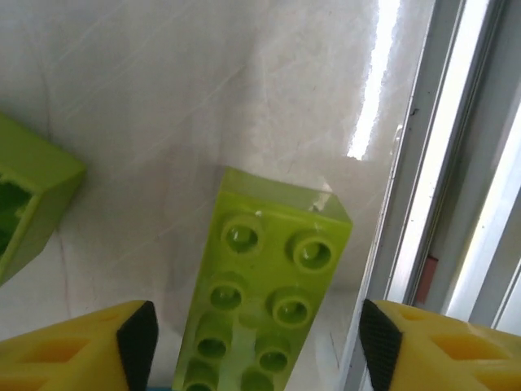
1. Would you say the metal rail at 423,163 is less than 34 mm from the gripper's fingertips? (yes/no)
no
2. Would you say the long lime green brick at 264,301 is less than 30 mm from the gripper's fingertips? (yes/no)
yes
